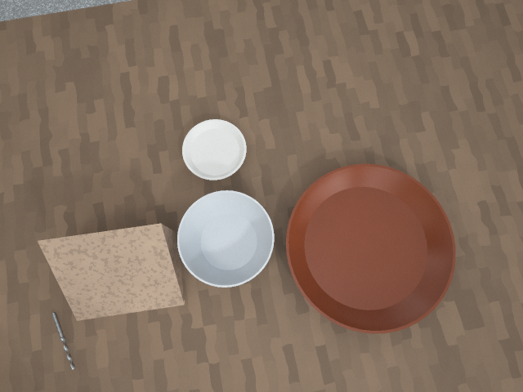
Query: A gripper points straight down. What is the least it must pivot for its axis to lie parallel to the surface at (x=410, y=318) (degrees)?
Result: 44 deg.
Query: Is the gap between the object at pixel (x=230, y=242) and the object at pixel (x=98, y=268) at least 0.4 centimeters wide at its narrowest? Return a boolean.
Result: True
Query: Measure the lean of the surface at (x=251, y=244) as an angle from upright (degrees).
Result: 90 deg.
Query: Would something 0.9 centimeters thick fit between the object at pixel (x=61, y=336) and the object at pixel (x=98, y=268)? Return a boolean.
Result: True
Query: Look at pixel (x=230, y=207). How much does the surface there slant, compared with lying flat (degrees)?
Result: 56 deg.
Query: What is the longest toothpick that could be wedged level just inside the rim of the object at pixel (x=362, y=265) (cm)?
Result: 16.1 centimeters.
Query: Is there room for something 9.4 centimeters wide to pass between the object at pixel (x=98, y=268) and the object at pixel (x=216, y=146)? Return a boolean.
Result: False
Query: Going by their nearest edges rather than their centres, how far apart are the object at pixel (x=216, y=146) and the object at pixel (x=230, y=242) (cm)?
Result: 2.7 centimeters.
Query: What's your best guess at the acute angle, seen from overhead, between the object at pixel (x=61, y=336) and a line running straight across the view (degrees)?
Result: 64 deg.
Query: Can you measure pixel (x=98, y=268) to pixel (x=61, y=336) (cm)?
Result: 8.7 centimeters.
